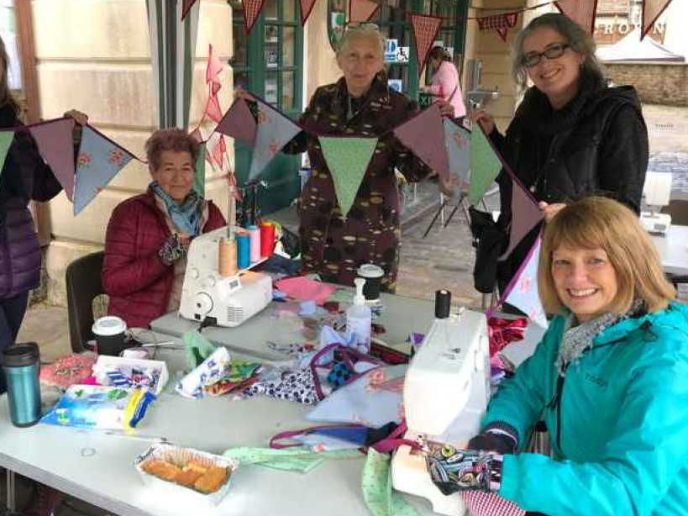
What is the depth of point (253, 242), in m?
2.443
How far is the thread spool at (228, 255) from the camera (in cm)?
230.2
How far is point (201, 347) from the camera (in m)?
1.991
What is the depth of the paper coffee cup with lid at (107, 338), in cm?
193.9
